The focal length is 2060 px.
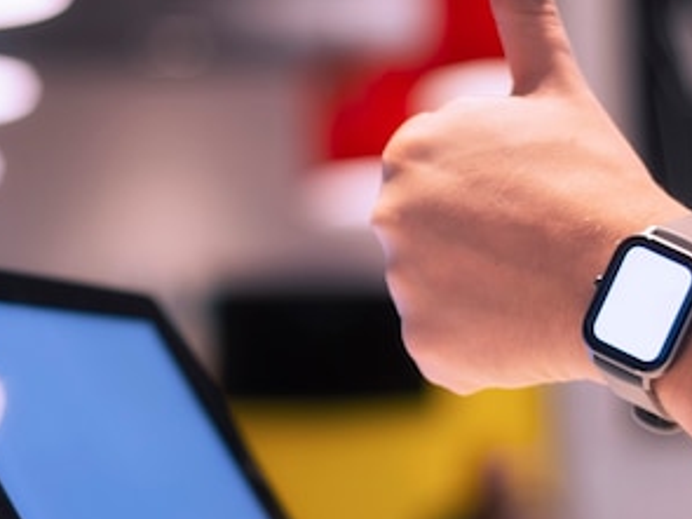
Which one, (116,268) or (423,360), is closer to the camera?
(423,360)

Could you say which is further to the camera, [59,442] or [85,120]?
[85,120]

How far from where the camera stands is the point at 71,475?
49.4 inches

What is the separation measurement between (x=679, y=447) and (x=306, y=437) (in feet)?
19.9

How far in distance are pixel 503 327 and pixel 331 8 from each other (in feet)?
24.7

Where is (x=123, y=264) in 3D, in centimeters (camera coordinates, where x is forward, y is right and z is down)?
(916, -99, 2)

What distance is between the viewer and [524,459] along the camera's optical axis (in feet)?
34.7

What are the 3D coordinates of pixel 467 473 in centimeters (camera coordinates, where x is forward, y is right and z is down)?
(991, 59, 103)

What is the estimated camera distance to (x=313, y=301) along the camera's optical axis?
9976 millimetres

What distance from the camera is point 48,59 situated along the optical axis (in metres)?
9.06

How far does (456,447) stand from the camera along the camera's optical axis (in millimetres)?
10665

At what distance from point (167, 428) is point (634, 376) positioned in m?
0.46

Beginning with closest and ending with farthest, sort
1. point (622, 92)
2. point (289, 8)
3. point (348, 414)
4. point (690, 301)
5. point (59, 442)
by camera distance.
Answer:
point (690, 301) < point (59, 442) < point (622, 92) < point (289, 8) < point (348, 414)

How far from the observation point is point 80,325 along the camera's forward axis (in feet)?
4.58

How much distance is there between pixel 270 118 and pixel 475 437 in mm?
2199

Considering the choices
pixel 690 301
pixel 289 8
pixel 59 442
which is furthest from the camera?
pixel 289 8

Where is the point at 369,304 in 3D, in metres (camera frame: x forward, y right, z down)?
(10.25, 0.12, 0.22)

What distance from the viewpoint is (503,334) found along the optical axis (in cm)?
111

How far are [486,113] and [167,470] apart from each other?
374 mm

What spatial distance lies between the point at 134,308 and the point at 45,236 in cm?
774

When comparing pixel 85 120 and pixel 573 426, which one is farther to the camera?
pixel 85 120

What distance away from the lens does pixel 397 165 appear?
1.15 meters

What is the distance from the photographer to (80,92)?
9201 millimetres
